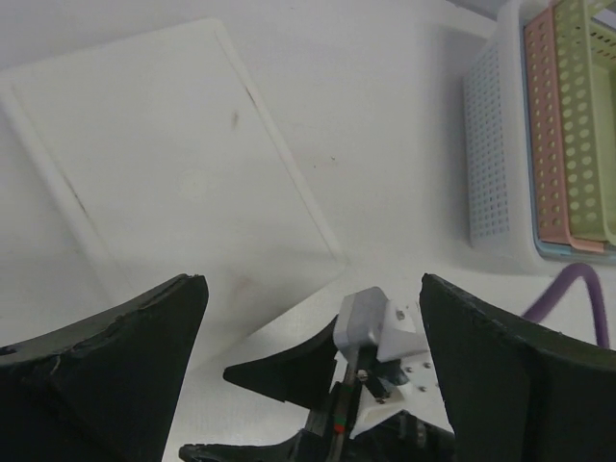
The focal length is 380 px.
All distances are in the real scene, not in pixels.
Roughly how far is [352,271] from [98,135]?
296 mm

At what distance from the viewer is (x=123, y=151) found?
295 millimetres

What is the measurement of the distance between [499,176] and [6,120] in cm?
52.0

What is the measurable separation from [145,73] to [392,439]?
0.33 m

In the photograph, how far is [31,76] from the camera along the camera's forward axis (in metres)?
0.29

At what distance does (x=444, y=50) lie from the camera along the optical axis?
561 mm

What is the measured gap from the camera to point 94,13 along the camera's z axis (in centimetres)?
37.7

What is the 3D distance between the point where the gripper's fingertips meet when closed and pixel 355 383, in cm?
11.0

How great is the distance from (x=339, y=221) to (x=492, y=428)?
14.64 inches

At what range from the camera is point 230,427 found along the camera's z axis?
377 millimetres

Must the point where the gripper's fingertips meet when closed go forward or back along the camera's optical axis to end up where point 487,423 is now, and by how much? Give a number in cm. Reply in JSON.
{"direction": "back", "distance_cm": 5.9}

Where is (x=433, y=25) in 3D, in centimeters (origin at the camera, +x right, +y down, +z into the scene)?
(18.7, -31.3, 55.9)

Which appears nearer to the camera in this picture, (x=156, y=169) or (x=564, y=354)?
(x=564, y=354)

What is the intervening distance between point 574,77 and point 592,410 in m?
0.47

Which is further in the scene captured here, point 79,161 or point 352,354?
point 79,161

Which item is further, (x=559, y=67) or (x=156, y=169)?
(x=559, y=67)

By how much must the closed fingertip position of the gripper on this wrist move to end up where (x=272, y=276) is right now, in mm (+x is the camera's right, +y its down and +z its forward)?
(-31, 18, 181)

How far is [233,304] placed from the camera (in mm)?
314

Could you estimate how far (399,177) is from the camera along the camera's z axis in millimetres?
498

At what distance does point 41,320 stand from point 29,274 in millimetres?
41

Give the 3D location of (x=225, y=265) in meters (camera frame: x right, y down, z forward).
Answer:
(-0.069, 0.025, 0.316)

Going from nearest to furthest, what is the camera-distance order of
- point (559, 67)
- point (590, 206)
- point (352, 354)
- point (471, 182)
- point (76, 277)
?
point (352, 354) < point (76, 277) < point (590, 206) < point (559, 67) < point (471, 182)

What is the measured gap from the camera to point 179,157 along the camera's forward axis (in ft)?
1.02

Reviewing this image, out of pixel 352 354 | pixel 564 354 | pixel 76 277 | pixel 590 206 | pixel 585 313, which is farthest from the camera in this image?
pixel 585 313

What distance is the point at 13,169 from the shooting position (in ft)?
1.09

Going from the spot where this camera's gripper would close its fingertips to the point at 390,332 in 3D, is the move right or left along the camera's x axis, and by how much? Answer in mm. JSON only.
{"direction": "right", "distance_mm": 41}

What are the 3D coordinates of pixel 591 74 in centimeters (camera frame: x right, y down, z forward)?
(29.4, -16.7, 38.8)
